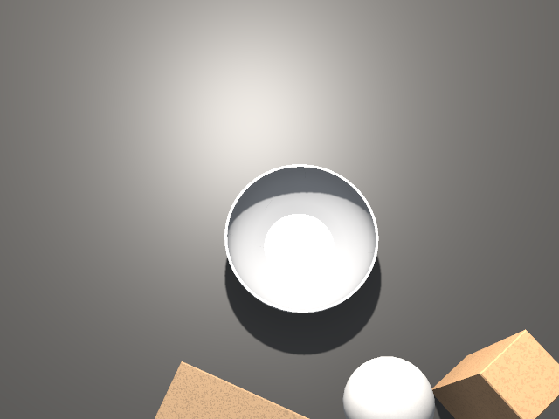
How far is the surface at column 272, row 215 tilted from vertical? about 63°
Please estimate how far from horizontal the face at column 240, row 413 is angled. about 0°
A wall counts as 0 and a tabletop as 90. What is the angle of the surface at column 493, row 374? about 90°
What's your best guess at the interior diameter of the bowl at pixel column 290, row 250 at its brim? about 11.6 cm
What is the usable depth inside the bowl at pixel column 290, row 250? about 3.3 cm
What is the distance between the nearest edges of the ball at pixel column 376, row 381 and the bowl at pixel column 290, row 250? about 4.8 cm
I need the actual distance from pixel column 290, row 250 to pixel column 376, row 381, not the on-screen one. about 13.8 cm
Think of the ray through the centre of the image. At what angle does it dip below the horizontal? about 72°
